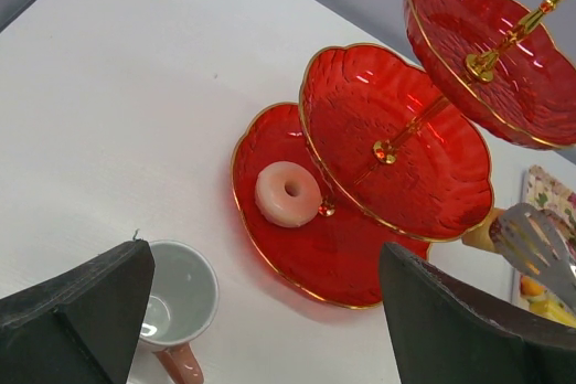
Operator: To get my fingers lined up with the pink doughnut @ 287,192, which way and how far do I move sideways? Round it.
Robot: 1cm right
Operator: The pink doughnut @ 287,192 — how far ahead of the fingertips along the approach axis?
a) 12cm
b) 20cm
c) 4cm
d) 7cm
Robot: b
